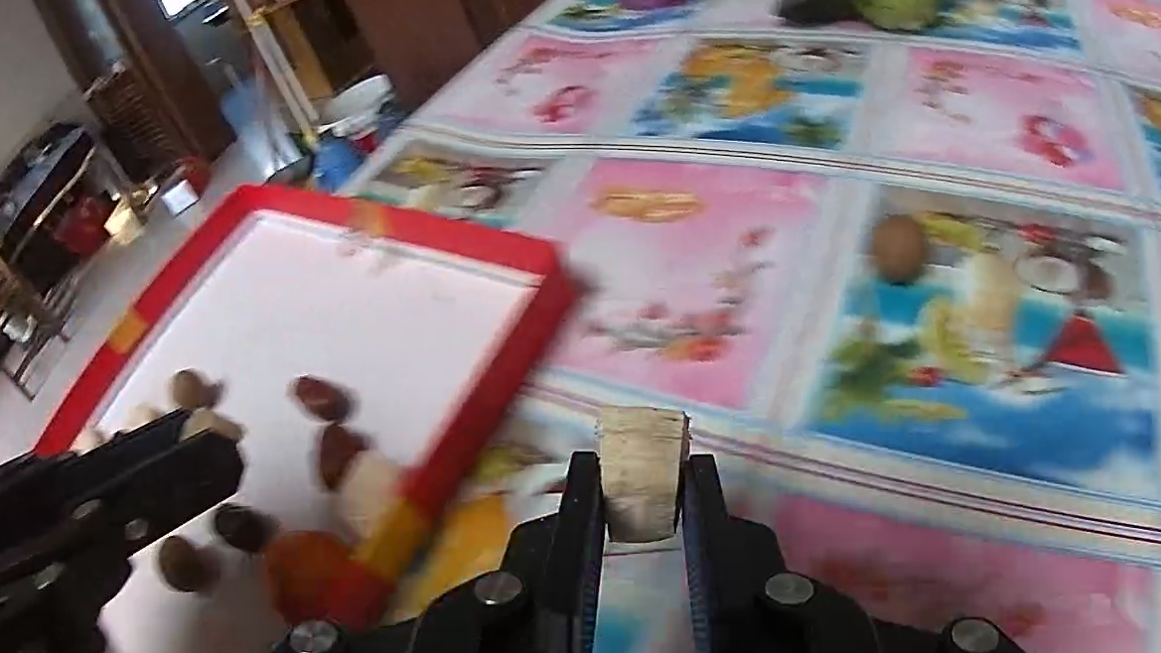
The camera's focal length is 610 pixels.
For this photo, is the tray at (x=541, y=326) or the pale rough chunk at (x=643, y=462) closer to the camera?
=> the pale rough chunk
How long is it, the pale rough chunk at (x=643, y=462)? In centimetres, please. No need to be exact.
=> roughly 3 cm
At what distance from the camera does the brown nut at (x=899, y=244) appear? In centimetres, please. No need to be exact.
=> roughly 20 cm
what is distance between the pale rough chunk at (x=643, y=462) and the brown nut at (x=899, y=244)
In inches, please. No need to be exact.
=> roughly 6 in
